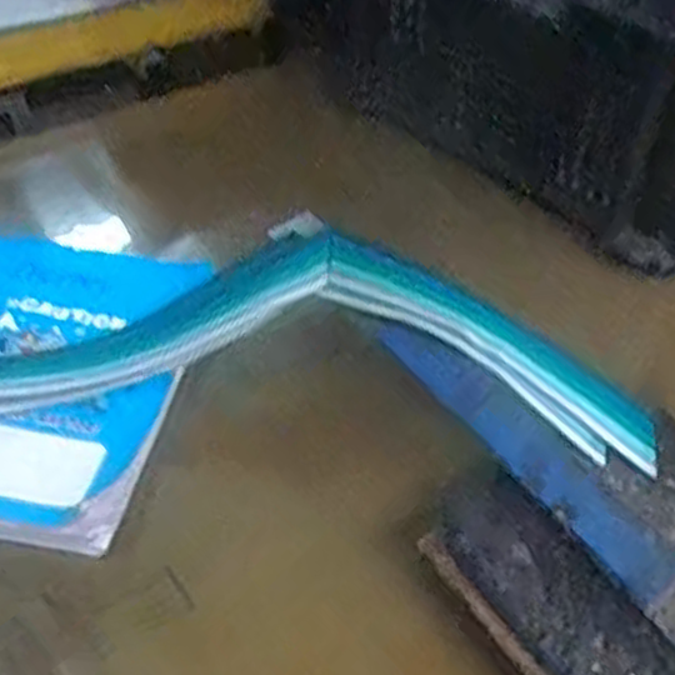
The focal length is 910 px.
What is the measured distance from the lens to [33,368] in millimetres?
510

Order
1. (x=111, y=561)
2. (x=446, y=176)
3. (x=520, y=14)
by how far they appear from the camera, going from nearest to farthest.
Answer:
(x=111, y=561) → (x=520, y=14) → (x=446, y=176)

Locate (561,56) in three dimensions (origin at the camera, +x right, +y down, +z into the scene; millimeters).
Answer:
(153, -189, 640)

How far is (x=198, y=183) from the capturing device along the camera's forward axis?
841mm

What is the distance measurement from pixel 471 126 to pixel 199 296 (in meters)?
0.291

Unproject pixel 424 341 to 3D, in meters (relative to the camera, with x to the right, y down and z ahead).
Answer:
(0.045, 0.003, 0.468)

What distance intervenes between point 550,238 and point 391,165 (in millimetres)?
166

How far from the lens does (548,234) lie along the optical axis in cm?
68.3

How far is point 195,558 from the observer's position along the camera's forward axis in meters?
0.436

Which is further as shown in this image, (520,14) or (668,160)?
(520,14)

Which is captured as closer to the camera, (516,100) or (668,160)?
(668,160)

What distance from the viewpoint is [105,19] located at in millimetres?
794

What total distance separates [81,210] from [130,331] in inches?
10.84

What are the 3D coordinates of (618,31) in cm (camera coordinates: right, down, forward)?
(17.7, -19.1, 59.5)

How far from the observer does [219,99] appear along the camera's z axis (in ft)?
2.743

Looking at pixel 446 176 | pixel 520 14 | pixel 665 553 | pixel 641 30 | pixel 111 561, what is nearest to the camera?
pixel 665 553

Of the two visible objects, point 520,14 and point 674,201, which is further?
point 520,14

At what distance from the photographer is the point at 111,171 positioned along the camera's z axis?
2.585 feet

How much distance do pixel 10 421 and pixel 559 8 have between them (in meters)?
0.436

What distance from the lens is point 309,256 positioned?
1.740 ft

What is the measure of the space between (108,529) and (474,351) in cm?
20.2

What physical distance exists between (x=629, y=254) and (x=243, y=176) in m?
0.383

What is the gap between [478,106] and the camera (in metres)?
0.707
